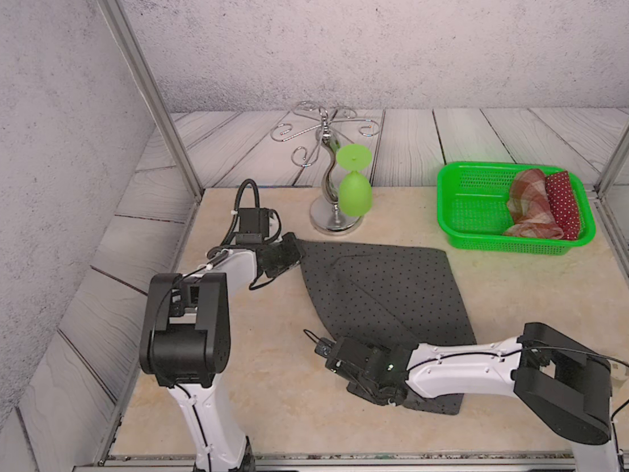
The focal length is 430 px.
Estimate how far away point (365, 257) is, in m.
1.049
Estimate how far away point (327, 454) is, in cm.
81.2
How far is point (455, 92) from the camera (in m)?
1.048
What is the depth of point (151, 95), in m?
1.006
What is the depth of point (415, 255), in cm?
106.1
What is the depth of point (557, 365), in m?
0.540
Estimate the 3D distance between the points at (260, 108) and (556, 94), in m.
0.731
